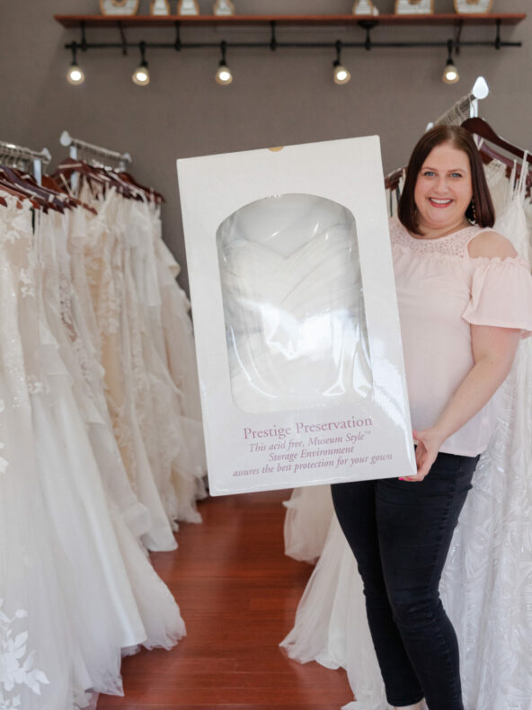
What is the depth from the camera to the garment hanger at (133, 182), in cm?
423.0
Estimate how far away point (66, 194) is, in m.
2.934
